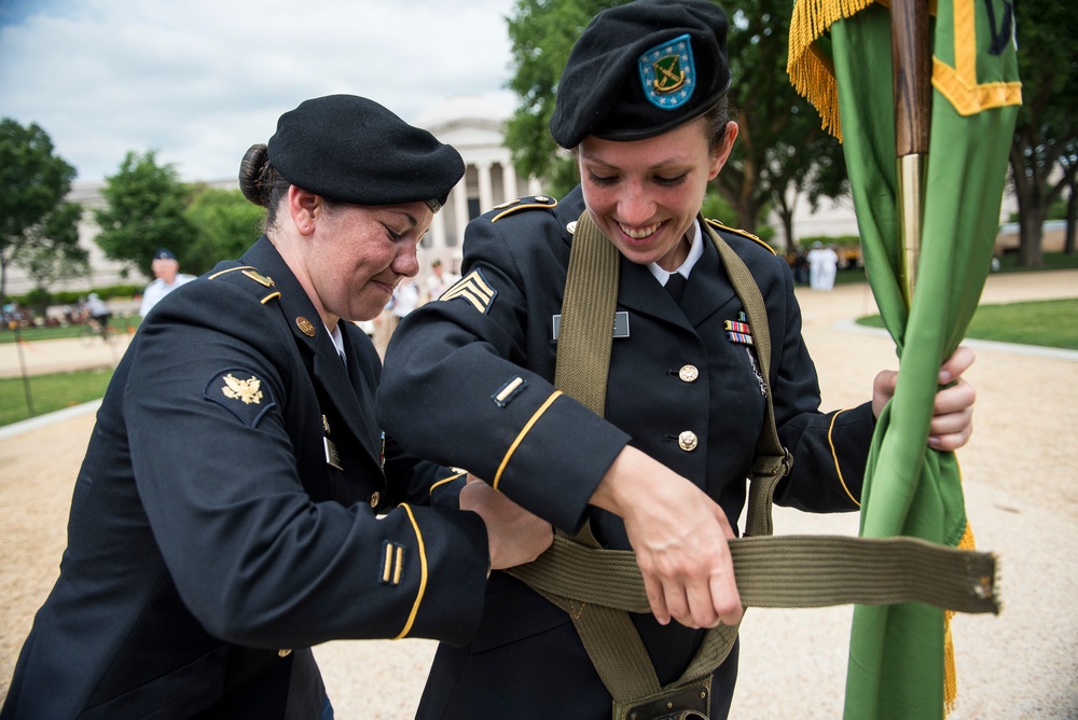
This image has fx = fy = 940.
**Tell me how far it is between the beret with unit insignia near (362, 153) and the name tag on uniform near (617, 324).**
Roughly 357 mm in a straight line.

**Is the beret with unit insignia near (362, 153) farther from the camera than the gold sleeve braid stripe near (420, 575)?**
yes

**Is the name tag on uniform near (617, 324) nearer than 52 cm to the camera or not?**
no

